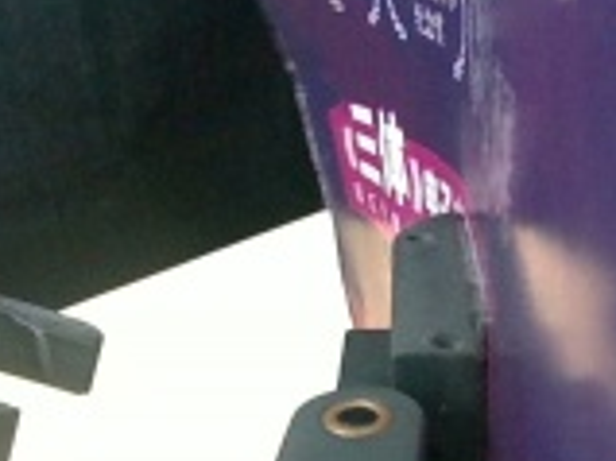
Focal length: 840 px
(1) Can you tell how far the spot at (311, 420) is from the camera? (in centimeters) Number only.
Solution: 8.2
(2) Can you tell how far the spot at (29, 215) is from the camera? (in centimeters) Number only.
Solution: 130.7
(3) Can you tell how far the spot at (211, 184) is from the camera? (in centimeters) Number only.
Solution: 146.9
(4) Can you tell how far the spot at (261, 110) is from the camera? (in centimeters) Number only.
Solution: 148.4
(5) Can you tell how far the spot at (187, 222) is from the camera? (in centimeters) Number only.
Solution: 146.5
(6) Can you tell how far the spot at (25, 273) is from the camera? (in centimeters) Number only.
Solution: 132.4
